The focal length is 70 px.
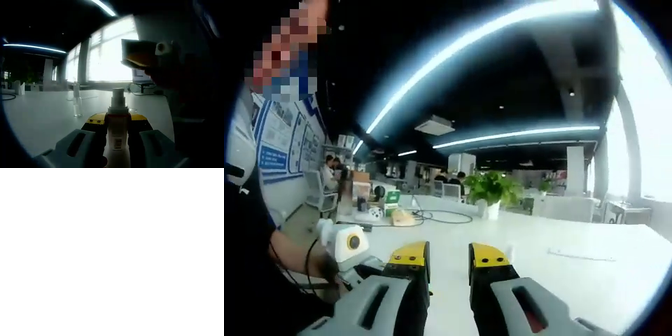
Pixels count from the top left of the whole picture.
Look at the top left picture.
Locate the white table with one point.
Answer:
[42,115]

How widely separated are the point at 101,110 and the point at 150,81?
95.9 cm

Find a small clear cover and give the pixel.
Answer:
[133,110]

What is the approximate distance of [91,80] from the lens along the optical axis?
2.19 meters

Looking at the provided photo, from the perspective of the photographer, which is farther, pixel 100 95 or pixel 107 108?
pixel 100 95

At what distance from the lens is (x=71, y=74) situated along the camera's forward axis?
3.01m

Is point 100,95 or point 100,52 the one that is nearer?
point 100,95

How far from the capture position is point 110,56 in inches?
72.14

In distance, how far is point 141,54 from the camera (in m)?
0.13

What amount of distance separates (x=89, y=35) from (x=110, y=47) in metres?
1.51

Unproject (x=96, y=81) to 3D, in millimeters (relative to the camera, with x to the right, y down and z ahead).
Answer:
(-519, -30, 2086)

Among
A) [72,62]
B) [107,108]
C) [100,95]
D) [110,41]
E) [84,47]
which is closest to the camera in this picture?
[107,108]

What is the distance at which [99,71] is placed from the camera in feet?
6.67

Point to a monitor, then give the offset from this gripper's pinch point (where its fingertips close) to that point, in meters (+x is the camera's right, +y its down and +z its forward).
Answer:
(141,75), offset (0.409, -0.149, 0.922)

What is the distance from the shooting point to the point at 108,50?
1.88 m

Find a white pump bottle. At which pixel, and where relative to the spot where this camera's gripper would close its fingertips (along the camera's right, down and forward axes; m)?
[117,105], offset (0.007, -0.020, -0.029)

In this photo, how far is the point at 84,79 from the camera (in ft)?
7.88

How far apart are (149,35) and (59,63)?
17.532 feet

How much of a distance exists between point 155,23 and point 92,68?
2095 mm

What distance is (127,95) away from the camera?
762mm

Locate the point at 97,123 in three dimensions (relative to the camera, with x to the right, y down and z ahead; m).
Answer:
(-0.019, 0.048, 0.077)
